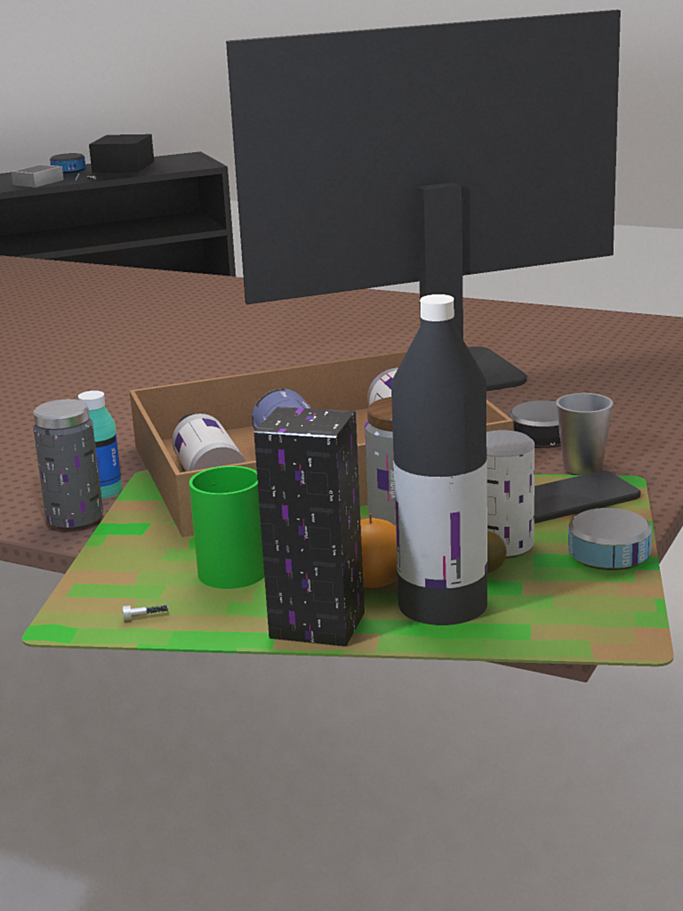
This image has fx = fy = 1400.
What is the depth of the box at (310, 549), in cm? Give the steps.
Actual span ≈ 22.2 cm
Opposite edges: (304, 408), (314, 643)
Apparent span = √((314 - 304)² + (643 - 408)²) = 235 px
Depth = focal length · actual span / apparent span = 1400 · 22.2 / 235 = 132.3 cm
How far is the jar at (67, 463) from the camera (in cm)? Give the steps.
Actual span ≈ 14.6 cm
Opposite edges: (59, 399), (76, 528)
Apparent span = √((76 - 59)² + (528 - 399)²) = 130 px
Depth = focal length · actual span / apparent span = 1400 · 14.6 / 130 = 157.2 cm
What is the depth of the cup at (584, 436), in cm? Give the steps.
Actual span ≈ 9.9 cm
Opposite edges: (584, 393), (584, 474)
Apparent span = 474 - 393 = 81 px
Depth = focal length · actual span / apparent span = 1400 · 9.9 / 81 = 171.1 cm
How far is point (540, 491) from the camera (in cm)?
159.9
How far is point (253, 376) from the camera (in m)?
1.825
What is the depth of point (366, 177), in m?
1.869
